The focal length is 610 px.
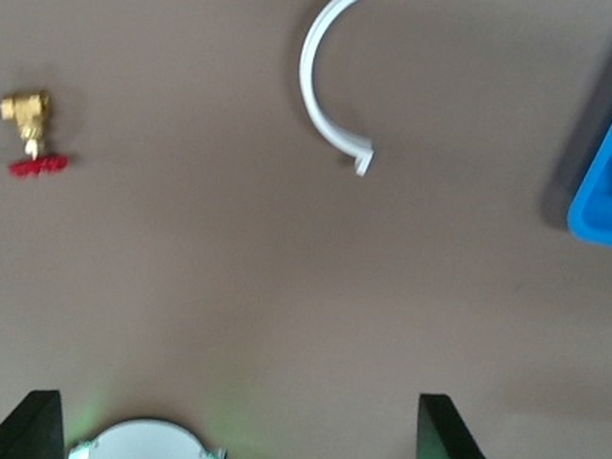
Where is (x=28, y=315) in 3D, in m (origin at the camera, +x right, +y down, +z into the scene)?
(-0.299, 0.092, 0.640)

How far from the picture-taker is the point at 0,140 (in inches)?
21.36

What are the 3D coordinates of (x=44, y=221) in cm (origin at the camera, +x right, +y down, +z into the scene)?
(-26.1, -0.8, 58.9)

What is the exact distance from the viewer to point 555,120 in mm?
602

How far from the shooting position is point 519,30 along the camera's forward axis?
1.812ft

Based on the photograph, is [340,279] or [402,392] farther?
[402,392]

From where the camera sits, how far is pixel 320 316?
687 millimetres

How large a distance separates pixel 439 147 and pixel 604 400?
0.449 meters

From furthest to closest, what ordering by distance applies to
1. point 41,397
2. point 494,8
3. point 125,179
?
point 125,179, point 494,8, point 41,397

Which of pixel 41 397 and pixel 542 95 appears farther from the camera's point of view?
pixel 542 95

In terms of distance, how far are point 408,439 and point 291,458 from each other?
0.154 meters

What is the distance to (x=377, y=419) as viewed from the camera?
0.779 m

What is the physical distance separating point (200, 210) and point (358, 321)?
227 millimetres

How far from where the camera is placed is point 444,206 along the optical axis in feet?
2.086

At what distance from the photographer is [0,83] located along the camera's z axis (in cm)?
51.7

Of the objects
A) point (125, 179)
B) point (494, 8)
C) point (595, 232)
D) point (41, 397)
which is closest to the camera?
point (41, 397)

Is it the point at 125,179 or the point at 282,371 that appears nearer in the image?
the point at 125,179

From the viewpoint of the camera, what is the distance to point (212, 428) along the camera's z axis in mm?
754

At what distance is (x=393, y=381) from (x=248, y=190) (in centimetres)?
31.6

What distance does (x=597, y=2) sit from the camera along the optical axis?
54.9 centimetres

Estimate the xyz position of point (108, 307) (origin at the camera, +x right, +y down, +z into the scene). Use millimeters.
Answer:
(-214, 84, 647)

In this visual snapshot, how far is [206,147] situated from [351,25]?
0.175 metres
